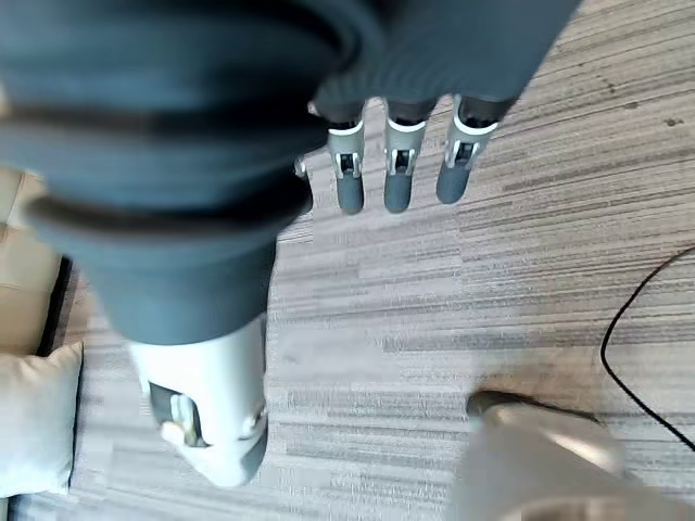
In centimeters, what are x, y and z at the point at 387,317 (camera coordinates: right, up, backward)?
(10.6, -7.7, -65.6)

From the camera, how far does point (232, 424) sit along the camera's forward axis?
0.10 metres

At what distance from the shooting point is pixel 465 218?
0.64 meters

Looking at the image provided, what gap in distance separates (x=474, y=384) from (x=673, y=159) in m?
0.47

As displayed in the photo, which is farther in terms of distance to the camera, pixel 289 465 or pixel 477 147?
pixel 289 465

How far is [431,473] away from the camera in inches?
22.17

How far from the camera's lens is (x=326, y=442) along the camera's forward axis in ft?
2.12

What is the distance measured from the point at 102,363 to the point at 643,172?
128.5 cm

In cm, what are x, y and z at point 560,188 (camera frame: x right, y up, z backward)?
(38.8, 15.1, -58.2)

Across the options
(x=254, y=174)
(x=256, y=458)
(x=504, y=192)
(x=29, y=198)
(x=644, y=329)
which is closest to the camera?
(x=254, y=174)

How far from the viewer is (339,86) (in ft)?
0.21

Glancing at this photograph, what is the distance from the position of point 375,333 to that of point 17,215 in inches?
45.06

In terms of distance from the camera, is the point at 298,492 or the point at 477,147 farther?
the point at 298,492

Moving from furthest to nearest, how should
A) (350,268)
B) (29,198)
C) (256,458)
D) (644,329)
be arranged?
(29,198)
(350,268)
(644,329)
(256,458)

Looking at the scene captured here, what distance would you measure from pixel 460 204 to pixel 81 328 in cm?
113.1

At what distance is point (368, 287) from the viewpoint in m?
0.69

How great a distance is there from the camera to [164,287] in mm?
63

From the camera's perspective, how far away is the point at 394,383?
2.039 ft

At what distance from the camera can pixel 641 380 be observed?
48.3cm

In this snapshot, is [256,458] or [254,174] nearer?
[254,174]

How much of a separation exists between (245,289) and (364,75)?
47 millimetres

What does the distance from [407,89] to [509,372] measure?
0.58 meters

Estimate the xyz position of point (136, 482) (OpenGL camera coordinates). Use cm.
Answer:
(-46.0, -48.2, -80.2)
